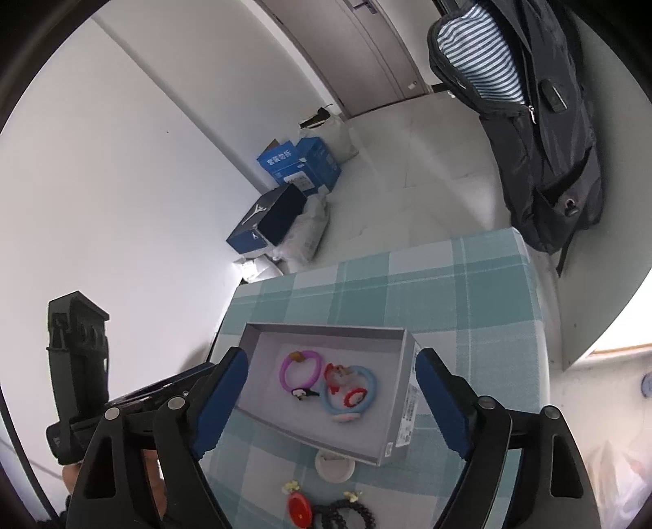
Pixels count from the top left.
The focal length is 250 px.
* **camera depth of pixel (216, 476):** 23.5 centimeters
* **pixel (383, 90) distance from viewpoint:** 172.2 centimeters
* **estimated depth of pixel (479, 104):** 18.3 centimeters
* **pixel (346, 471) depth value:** 17.9 centimeters
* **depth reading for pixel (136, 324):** 75.3 centimeters
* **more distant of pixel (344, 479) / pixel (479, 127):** pixel (479, 127)
